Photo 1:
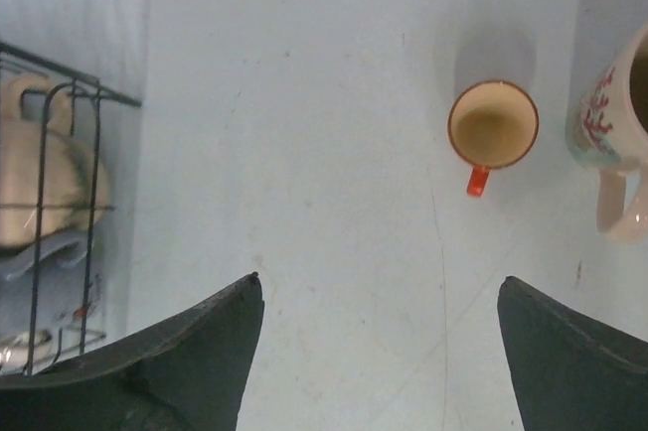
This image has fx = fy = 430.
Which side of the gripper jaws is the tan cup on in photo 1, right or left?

right

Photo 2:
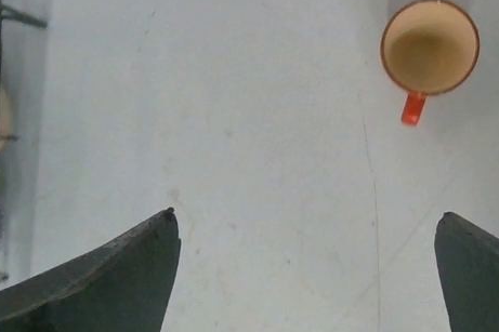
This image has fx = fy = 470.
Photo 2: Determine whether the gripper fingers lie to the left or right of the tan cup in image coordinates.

left

